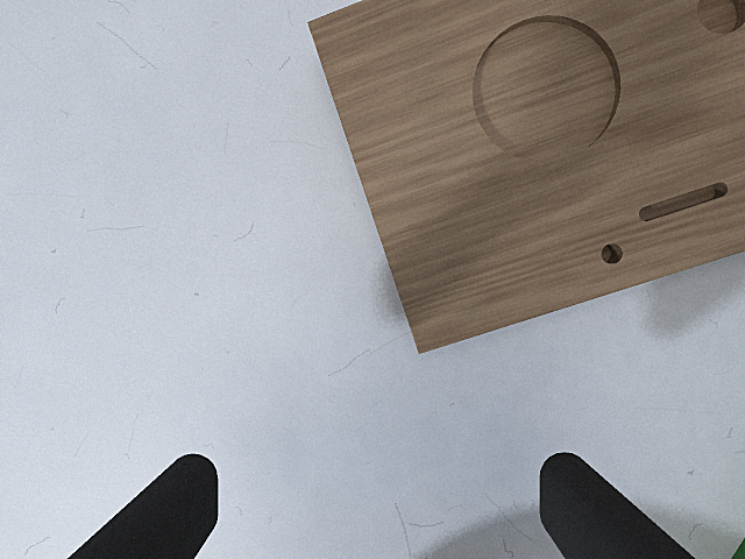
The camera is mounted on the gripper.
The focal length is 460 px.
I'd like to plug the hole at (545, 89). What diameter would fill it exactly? 1.9 inches
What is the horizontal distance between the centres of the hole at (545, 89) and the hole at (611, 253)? 2.4 inches
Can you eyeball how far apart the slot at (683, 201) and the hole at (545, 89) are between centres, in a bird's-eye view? 2.4 inches
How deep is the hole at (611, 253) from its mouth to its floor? 0.4 inches
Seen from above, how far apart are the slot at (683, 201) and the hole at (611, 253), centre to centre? 1.1 inches
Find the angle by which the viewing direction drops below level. 84 deg
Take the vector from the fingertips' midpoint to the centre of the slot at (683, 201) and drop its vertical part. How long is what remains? 5.2 inches
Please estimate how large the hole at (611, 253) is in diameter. 0.3 inches
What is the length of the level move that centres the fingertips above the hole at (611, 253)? 4.0 inches
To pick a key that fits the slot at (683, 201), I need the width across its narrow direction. 0.2 inches
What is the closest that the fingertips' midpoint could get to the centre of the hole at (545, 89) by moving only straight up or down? 5.3 inches
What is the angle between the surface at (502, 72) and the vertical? 90 deg
